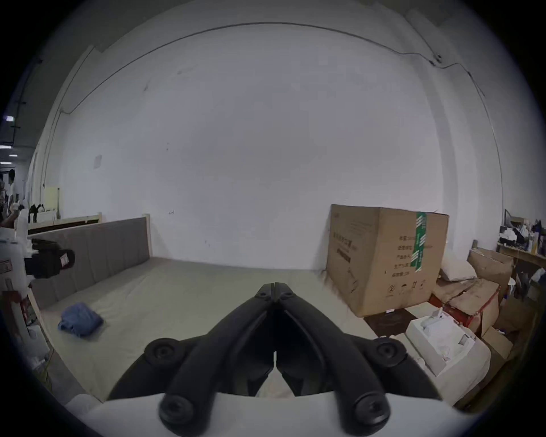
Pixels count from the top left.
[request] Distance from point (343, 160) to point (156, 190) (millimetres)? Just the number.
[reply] 1541
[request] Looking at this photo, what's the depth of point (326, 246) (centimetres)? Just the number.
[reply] 116.4
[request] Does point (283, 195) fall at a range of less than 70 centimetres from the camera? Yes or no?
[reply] no
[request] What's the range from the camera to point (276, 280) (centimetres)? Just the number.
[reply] 97.9
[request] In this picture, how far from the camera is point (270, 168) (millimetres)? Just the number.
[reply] 1113
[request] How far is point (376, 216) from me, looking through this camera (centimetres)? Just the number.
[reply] 55.7
